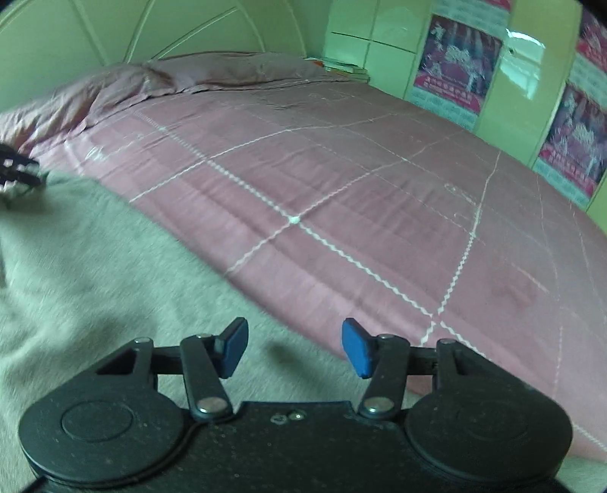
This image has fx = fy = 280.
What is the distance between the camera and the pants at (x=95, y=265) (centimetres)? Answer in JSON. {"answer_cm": 16.8}
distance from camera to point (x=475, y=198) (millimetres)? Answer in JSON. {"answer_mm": 355}
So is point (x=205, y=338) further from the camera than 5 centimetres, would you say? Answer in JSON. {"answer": true}
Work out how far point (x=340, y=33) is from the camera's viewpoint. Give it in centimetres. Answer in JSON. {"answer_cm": 128.7}
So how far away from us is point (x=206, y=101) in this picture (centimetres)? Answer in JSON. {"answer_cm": 45.4}
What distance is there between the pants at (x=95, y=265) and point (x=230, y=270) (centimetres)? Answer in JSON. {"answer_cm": 10.6}
